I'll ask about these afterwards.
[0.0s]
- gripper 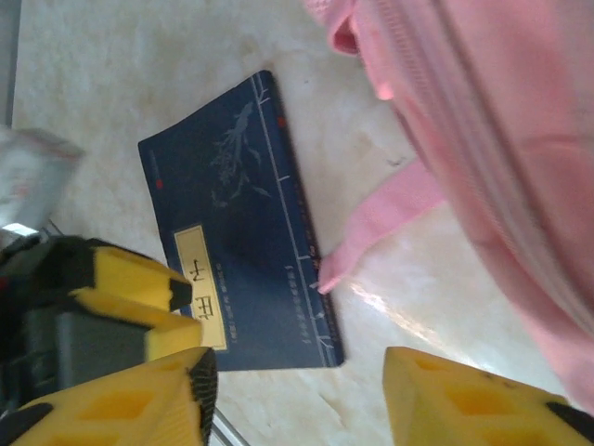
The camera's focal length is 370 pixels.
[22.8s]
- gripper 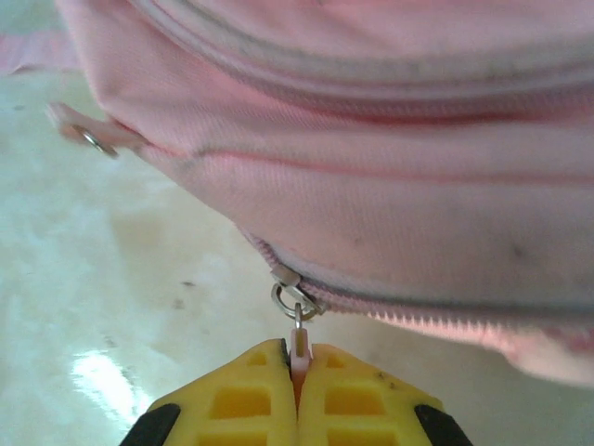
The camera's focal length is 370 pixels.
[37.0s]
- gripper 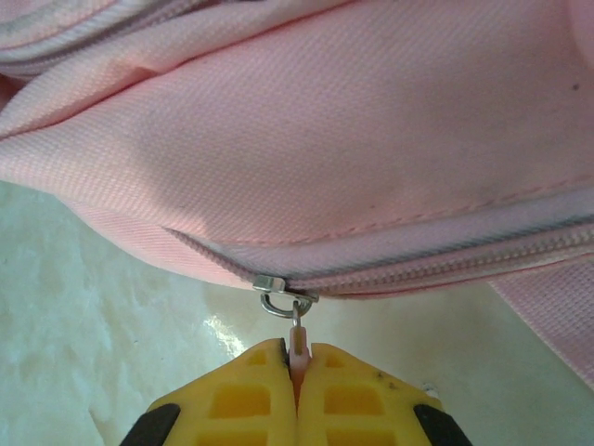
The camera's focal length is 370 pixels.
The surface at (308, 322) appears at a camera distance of 5.3 inches.
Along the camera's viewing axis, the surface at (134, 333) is 6.4 inches out.
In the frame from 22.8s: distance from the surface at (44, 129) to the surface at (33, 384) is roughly 4.8 inches
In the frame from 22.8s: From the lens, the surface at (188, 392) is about 2.7 inches away.
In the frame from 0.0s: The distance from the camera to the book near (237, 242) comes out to 9.8 inches.
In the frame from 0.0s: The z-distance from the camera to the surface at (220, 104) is 9.6 inches.
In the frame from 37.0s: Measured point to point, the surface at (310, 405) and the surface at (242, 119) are 2.2 inches apart.
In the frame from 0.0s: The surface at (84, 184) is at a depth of 15.0 inches.
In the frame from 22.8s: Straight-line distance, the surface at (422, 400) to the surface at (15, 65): 10.0 inches.
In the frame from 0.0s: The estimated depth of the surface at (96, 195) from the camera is 14.5 inches.
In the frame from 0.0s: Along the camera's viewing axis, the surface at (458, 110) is 3.8 inches out.
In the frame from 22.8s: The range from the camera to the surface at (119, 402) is 5.4 inches.
